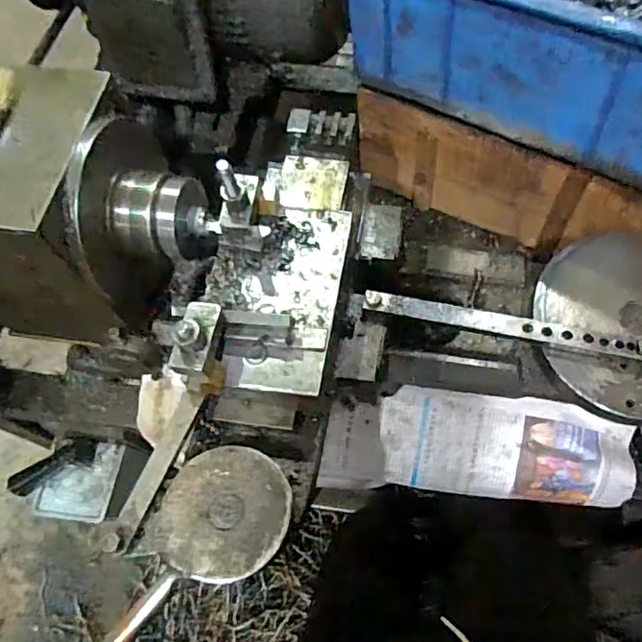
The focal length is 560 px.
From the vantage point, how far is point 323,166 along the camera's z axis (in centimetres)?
58.7

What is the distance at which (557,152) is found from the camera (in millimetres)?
541

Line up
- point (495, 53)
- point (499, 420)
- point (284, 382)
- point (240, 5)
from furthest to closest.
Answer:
point (240, 5)
point (499, 420)
point (495, 53)
point (284, 382)

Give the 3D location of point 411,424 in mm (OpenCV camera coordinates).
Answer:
(99, 113, 584)

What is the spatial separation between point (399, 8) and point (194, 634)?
1.153 meters

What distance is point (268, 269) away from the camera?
492mm

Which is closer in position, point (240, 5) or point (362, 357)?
point (362, 357)

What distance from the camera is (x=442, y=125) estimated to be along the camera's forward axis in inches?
23.93

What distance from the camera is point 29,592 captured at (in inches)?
51.45

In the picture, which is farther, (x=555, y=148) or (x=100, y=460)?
(x=100, y=460)

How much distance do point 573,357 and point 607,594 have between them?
38.07 inches

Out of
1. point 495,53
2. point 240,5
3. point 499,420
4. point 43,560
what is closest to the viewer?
point 495,53

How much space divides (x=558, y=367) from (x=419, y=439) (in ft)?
0.570

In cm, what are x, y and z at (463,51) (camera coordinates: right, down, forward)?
(13.5, -24.9, 51.8)

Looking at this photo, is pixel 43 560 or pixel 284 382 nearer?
pixel 284 382

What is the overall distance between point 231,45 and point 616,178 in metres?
0.464

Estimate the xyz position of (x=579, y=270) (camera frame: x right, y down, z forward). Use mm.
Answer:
(250, -48, 510)

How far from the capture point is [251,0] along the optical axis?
639 millimetres

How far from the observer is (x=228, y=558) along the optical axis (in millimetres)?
418

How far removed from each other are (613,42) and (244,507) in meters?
0.466

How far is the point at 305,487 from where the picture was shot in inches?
18.21

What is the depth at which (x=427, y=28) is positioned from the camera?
1.722 ft

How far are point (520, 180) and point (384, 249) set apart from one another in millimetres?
193
